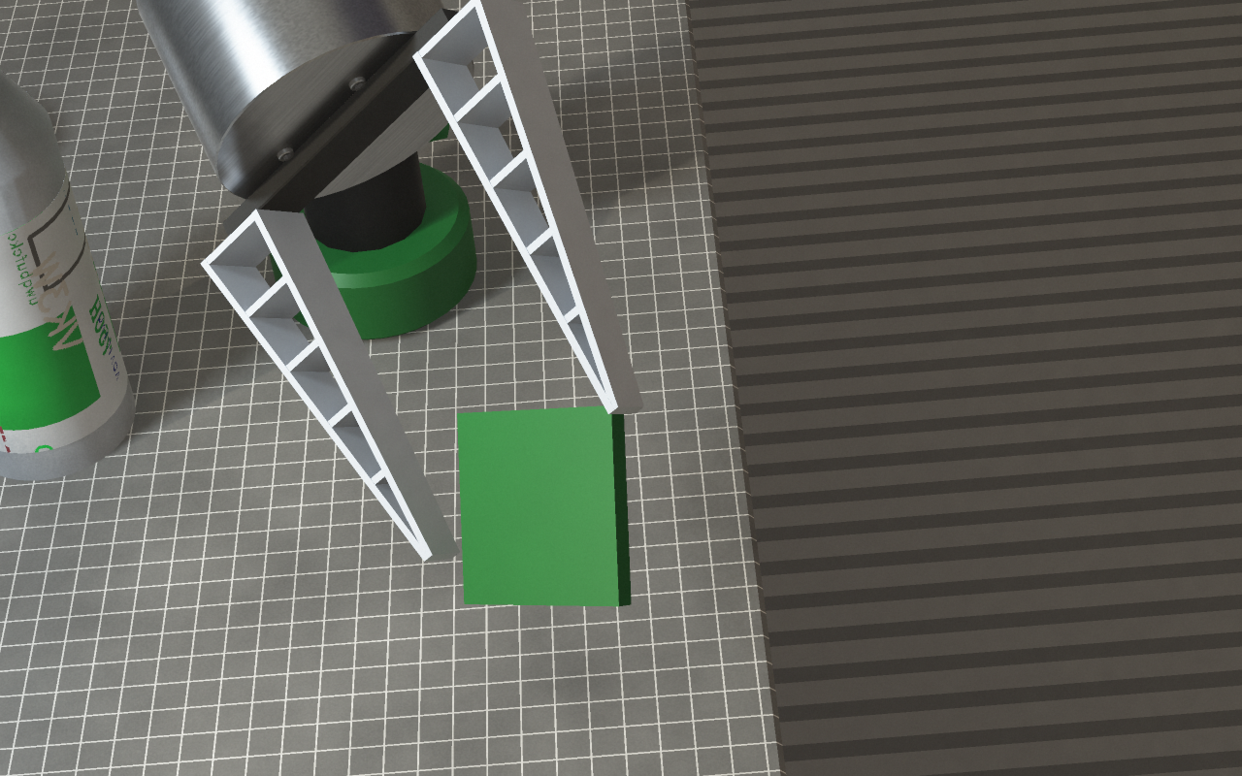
closer to camera: point (1044, 242) or the tile at (544, 507)? the tile at (544, 507)
What's the camera depth reading for point (970, 596)? Roughly is fine. Spell it out. seventy-two inches
Which lies at the greater depth: point (17, 363) or point (153, 206)? point (153, 206)
What's the range from the camera to point (456, 560)? Roughly is fine. Spell it out. thirty-two inches
Which is closer to the camera if you compare point (584, 591) and point (482, 66)? point (584, 591)
